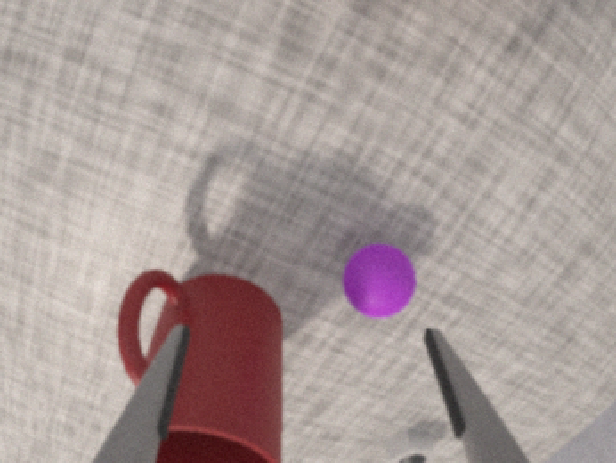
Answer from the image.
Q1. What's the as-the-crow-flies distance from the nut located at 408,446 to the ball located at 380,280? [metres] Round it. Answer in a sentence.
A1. The estimated distance from the ball located at 380,280 to the nut located at 408,446 is 0.19 m.

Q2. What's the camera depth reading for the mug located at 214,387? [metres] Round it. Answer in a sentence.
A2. Measured from the camera, the mug located at 214,387 is 0.18 m away.

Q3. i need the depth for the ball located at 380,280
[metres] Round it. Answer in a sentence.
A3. In camera coordinates, the ball located at 380,280 has a depth of 0.21 m.

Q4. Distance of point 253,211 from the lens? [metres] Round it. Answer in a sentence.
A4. Relative to the camera, point 253,211 sits at a depth of 0.23 m.

